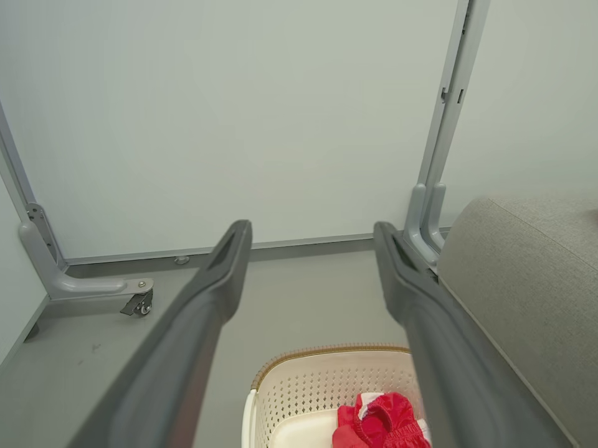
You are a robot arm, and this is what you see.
<question>How far do you reckon the spot at (331,427) is from the spot at (301,380) in m?</question>
<answer>Straight line: 0.106 m.</answer>
<question>is the spot at (314,222) more distant from the lens than the spot at (331,427)
(Y/N)</question>
<answer>Y.</answer>
<question>The spot at (276,226): how much farther than the spot at (301,380) in m?</question>
<answer>The gap is 0.333 m.</answer>
<question>What's the camera depth reading for the spot at (351,66) in m?</question>
<answer>The spot at (351,66) sits about 0.669 m away.</answer>
